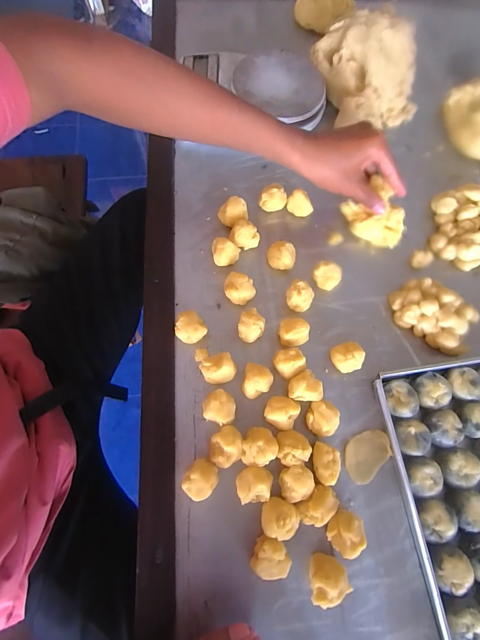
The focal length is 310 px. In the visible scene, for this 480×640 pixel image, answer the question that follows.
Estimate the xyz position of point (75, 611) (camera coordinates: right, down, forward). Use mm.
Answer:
(-197, 351, 375)

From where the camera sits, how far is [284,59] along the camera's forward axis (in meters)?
0.481

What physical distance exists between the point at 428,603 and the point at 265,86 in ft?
2.135

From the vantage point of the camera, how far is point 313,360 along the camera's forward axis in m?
0.362

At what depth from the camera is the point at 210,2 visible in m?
0.584

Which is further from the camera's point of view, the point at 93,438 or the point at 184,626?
the point at 93,438

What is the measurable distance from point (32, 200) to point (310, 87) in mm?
507

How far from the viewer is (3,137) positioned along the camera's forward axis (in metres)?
0.257

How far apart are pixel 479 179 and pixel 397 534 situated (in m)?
0.501

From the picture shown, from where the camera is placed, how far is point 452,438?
317 millimetres

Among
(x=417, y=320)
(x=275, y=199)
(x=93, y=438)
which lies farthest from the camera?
(x=93, y=438)

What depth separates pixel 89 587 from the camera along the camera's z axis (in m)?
0.388

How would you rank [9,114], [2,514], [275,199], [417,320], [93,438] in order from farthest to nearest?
[93,438]
[275,199]
[417,320]
[2,514]
[9,114]

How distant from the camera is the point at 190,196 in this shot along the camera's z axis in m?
0.438

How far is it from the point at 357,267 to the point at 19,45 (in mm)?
392

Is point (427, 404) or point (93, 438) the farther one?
point (93, 438)

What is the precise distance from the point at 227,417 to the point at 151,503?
0.114m

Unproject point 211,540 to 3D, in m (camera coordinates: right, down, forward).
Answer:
(-0.027, 0.221, 0.309)

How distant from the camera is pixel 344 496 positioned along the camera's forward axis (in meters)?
0.315

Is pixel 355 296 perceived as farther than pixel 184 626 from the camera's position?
Yes

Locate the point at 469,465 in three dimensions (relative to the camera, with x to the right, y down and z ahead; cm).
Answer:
(23.7, 15.0, 31.1)

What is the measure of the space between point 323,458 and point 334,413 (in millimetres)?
46

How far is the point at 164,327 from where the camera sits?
14.95 inches
